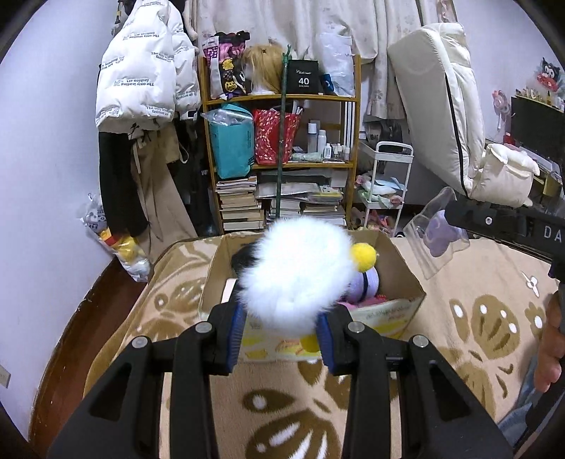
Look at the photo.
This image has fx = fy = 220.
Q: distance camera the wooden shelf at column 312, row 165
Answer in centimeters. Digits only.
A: 96.8
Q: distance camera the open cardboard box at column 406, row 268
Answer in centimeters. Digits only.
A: 23.9
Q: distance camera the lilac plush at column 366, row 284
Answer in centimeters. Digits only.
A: 28.8
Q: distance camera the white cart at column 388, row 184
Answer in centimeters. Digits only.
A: 93.3
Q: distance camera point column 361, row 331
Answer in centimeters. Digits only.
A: 7.3
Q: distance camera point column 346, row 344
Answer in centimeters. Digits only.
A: 7.1
